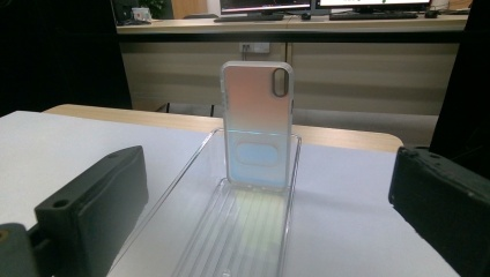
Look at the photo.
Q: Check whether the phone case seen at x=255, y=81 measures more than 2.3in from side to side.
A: yes
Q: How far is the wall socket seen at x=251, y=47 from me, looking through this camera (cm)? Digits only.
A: 137.4
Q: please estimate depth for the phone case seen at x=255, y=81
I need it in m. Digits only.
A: 0.247
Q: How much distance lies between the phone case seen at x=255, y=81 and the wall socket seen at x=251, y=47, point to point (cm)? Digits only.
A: 121.2
